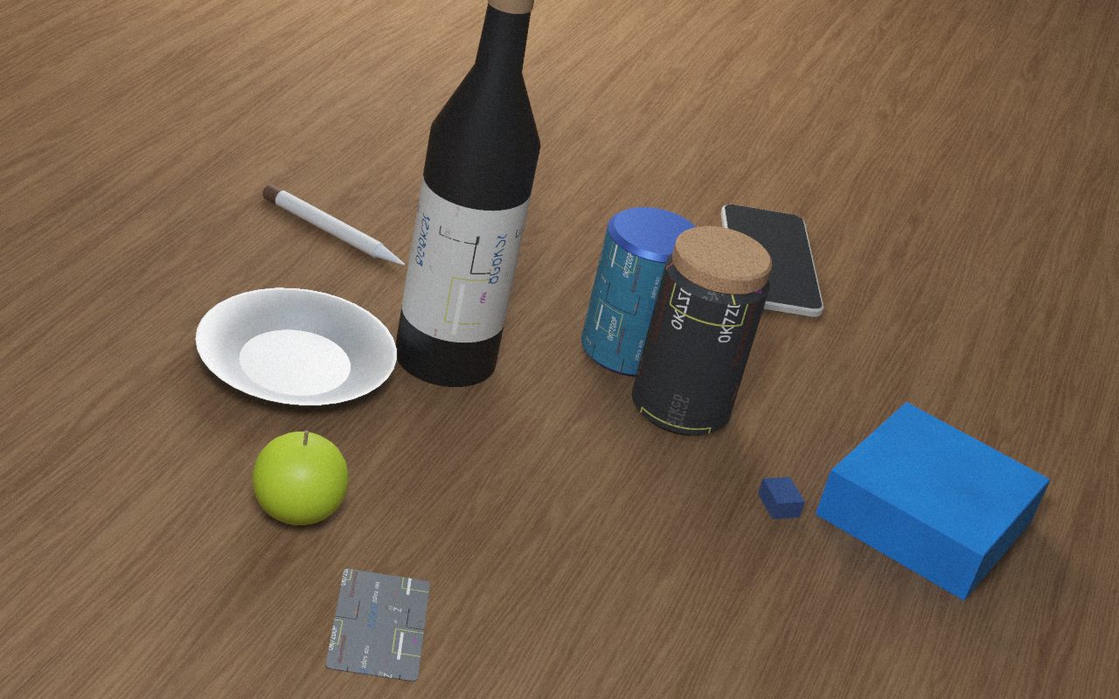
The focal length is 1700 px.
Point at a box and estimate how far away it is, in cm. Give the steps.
Pixel: (932, 499)
Edge pixels: (852, 450), (1012, 543)
Size in pixels = √((1012 - 852)² + (543 - 450)²) = 185 px
True size ≈ 12.4 cm
Distance from the camera = focal length · true size / size in pixels = 1700 · 12.4 / 185 = 113.9 cm
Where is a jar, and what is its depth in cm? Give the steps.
Pixel: (702, 330)
Edge pixels: (672, 431), (730, 230)
Size in pixels = √((730 - 672)² + (431 - 230)²) = 209 px
True size ≈ 15.1 cm
Distance from the camera = focal length · true size / size in pixels = 1700 · 15.1 / 209 = 122.8 cm
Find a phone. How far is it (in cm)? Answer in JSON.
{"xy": [786, 255], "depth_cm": 146.5}
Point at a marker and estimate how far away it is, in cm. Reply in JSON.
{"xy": [329, 224], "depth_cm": 136.4}
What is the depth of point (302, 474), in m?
1.048
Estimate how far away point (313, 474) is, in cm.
105.0
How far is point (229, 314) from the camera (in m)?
1.228
